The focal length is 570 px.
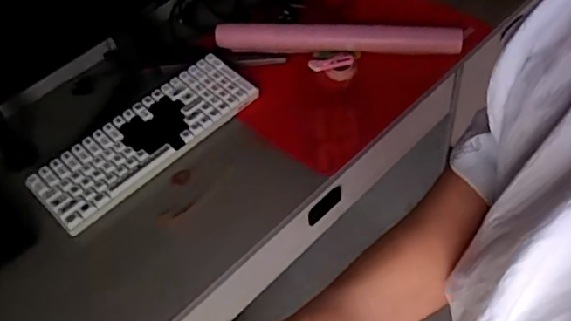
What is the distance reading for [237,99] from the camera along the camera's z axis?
91.5cm

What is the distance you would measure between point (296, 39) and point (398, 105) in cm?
22.4

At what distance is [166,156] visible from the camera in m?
0.855

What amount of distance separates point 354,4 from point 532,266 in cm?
88.7

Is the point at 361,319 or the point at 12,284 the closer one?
the point at 361,319

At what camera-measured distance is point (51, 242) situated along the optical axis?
31.04 inches

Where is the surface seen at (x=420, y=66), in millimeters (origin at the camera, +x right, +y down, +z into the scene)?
(219, -152, 929)

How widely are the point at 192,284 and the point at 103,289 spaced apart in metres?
0.119

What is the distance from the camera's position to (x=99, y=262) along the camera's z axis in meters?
0.775

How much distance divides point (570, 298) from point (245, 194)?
642 mm

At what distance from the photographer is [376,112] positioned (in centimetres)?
88.6

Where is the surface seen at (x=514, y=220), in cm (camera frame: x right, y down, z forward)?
(11.6, 3.0, 28.9)

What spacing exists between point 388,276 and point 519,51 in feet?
0.493

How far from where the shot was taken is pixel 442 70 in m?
0.919

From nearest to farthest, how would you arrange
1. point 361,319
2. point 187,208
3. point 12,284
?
point 361,319 < point 12,284 < point 187,208

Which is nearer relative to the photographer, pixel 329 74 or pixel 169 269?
pixel 169 269

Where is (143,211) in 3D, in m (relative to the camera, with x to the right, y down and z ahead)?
(-0.203, 0.073, 0.818)

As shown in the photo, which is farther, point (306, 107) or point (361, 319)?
point (306, 107)

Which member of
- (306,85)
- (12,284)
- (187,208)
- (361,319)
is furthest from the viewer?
(306,85)

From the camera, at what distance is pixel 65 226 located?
79.7 centimetres

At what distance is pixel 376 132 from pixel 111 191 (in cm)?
40.0

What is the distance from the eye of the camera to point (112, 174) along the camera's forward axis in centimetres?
83.8

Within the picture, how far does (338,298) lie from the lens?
0.327 meters
